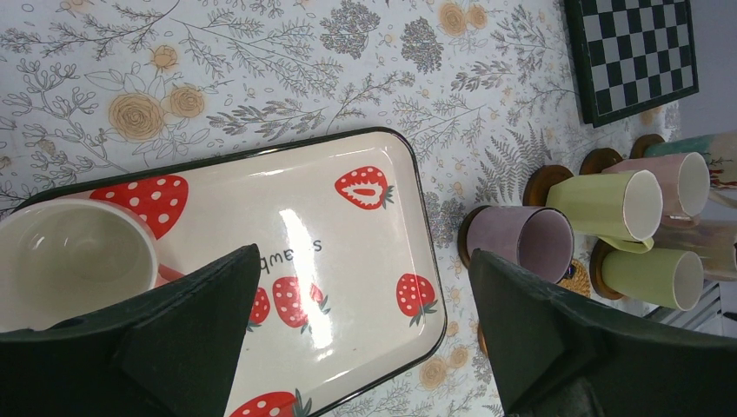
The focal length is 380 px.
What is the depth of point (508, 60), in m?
0.492
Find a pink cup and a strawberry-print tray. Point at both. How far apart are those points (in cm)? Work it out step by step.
Pink cup: at (523, 225), depth ≈ 38.2 cm
Strawberry-print tray: at (318, 197), depth ≈ 37.6 cm
Difference across the image ≈ 21.1 cm
Depth difference = 38.2 − 37.6 = 0.6 cm
Total distance = √(difference across the image² + depth difference²) = √(21.1² + 0.6²) = 21.1 cm
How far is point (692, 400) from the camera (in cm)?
5.4
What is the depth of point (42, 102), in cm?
27.9
